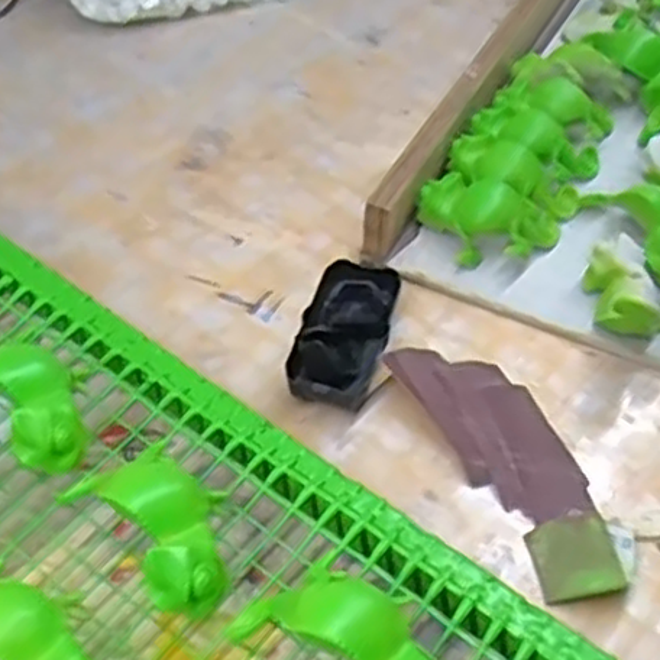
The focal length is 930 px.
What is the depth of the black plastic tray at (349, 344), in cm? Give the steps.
Endpoints: (366, 267), (319, 402)
Real size ≈ 8.9 cm
Size in pixels = √((366 − 319)² + (402 − 267)²) = 143 px
Depth = focal length × real size ÷ size in pixels = 930 × 8.9 ÷ 143 = 57.9 cm
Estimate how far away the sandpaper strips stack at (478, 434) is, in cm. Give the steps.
Endpoints: (415, 348), (542, 523)
Real size ≈ 12.6 cm
Size in pixels = √((542 − 415)² + (523 − 348)²) = 216 px
Depth = focal length × real size ÷ size in pixels = 930 × 12.6 ÷ 216 = 54.2 cm
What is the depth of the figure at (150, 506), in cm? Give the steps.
Endpoints: (88, 477), (211, 609)
Real size ≈ 8.4 cm
Size in pixels = √((211 − 88)² + (609 − 477)²) = 180 px
Depth = focal length × real size ÷ size in pixels = 930 × 8.4 ÷ 180 = 43.4 cm
